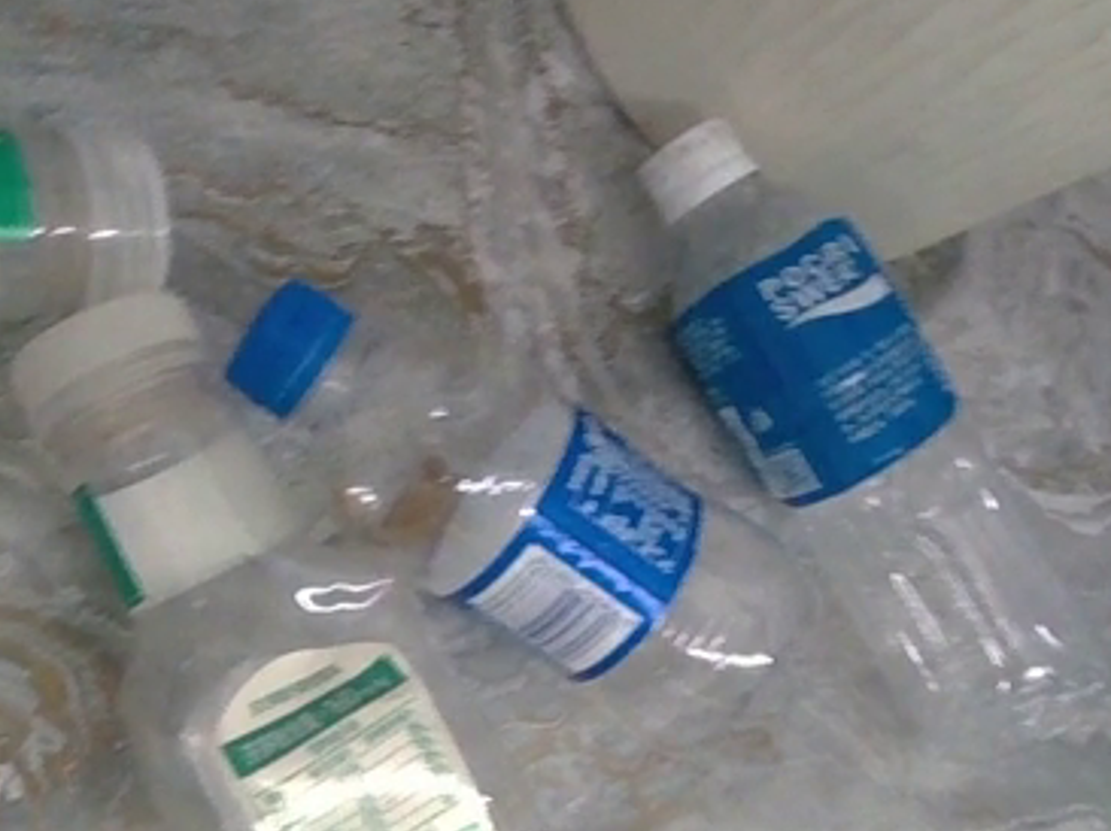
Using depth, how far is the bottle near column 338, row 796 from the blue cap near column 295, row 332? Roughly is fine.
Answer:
My estimate is 4 inches.
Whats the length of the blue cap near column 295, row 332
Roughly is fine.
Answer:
Around 1 inch long.
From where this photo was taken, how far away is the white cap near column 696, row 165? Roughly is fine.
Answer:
Around 14 inches.
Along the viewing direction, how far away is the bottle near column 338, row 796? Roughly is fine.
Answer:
That's 9 inches.
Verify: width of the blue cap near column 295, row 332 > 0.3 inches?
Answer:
yes
